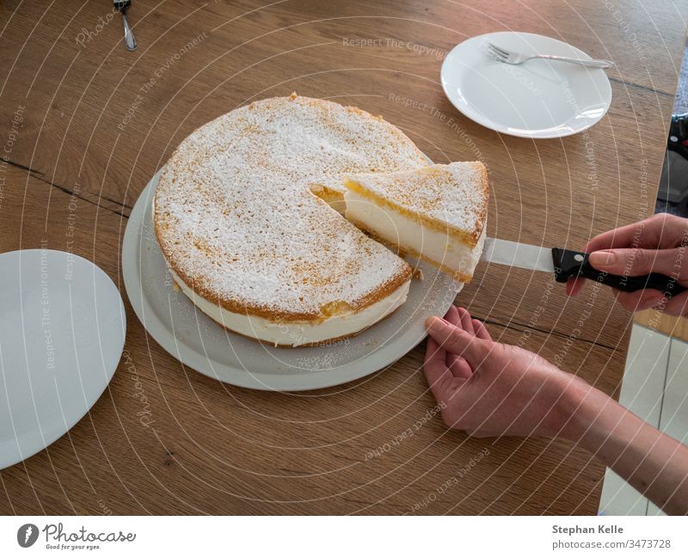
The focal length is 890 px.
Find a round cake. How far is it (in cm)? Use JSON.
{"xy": [282, 220], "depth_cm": 84.6}
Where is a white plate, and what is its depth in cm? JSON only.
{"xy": [251, 352], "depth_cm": 81.3}
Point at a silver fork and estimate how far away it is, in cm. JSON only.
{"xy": [524, 58], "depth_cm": 105.8}
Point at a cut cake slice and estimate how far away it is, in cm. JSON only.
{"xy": [425, 213], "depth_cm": 83.1}
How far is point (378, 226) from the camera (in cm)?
87.7
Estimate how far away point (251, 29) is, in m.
1.097
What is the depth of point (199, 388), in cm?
80.4
